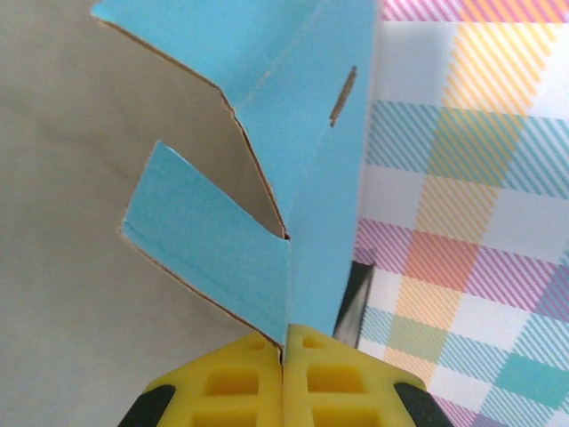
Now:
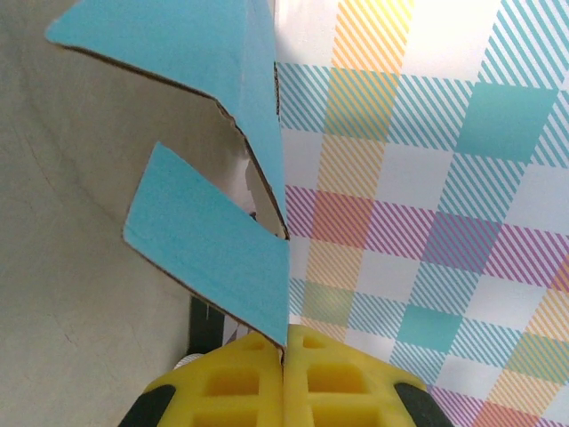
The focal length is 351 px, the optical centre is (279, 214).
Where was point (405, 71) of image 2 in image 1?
[535, 113]
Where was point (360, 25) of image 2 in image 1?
[481, 61]
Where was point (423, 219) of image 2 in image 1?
[540, 270]
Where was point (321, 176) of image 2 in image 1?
[420, 217]
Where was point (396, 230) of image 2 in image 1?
[504, 278]
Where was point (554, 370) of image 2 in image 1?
out of view
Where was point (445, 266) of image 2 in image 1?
[564, 322]
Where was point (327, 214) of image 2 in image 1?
[424, 254]
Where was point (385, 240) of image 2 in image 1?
[489, 287]
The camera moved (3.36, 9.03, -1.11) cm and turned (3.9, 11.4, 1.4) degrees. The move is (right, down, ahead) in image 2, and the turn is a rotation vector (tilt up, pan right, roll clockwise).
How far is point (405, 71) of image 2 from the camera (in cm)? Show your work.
Match in image 1: (535, 113)
Lens distortion: small
Corrected for the turn = (535, 113) rotated by (-3.9, -11.4, -1.4) degrees = (436, 143)
Parallax in y = 143 - 71 = 72 px
Pixels from centre = 143 - 214 = -71 px
Depth = (focal length · move down - pixels from centre · move ahead) / parallax = (351 · 9.03 - (-71) · (-1.11)) / 72 = (3169.53 - 78.81) / 72 = 3090.72 / 72 = 42.9 cm
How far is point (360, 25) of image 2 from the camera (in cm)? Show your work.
Match in image 1: (481, 61)
Lens distortion: small
Corrected for the turn = (481, 61) rotated by (-3.9, -11.4, -1.4) degrees = (390, 97)
Parallax in y = 97 - 25 = 72 px
Pixels from centre = 97 - 214 = -117 px
Depth = (focal length · move down - pixels from centre · move ahead) / parallax = (351 · 9.03 - (-117) · (-1.11)) / 72 = (3169.53 - 129.87) / 72 = 3039.66 / 72 = 42.2 cm
